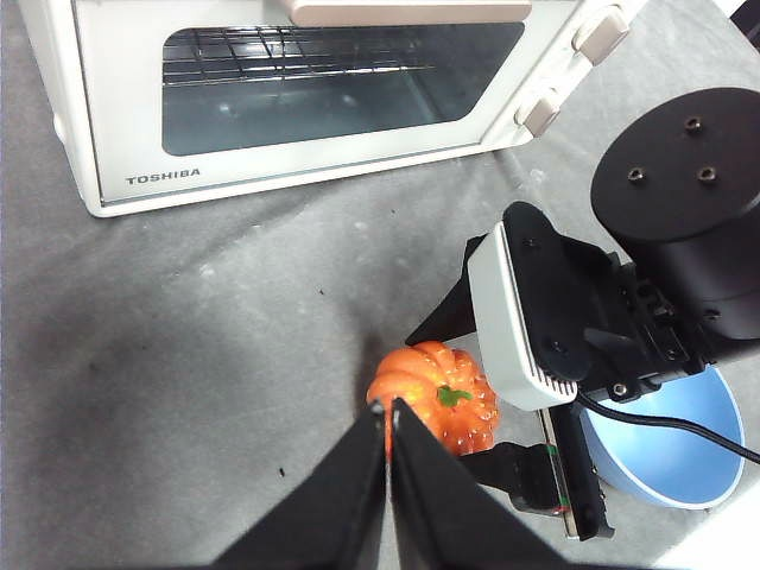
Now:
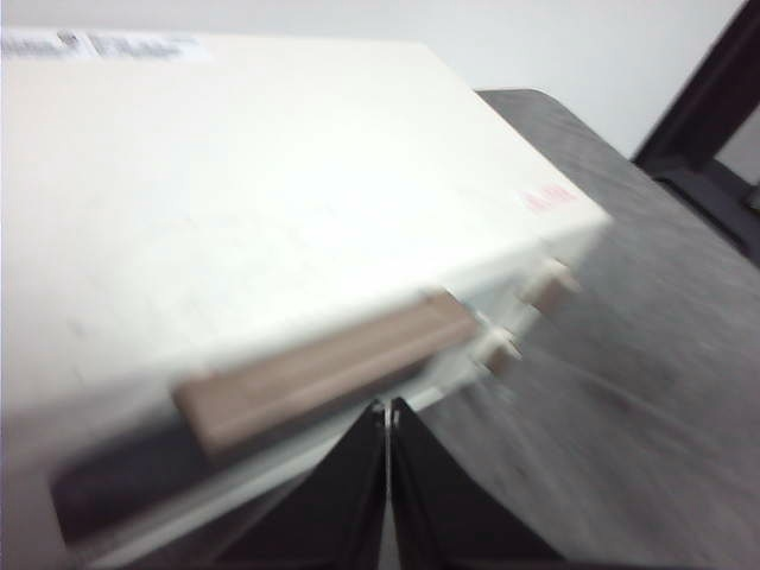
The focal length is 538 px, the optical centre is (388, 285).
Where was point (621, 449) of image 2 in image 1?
hidden
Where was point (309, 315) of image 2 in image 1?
out of view
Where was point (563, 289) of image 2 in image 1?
[614, 27]
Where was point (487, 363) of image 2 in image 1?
[526, 121]
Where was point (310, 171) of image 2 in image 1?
out of view
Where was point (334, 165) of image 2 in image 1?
out of view
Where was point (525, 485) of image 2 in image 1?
hidden
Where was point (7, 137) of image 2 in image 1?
out of view
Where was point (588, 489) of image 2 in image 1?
hidden
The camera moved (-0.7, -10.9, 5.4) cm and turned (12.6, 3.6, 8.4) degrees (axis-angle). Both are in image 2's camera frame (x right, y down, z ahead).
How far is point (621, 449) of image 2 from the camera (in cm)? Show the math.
Match in image 1: hidden, so can't triangulate
Estimated depth ≈ 49.6 cm
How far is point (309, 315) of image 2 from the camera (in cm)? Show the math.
Match in image 1: out of view, so can't triangulate
Estimated depth ≈ 20.6 cm
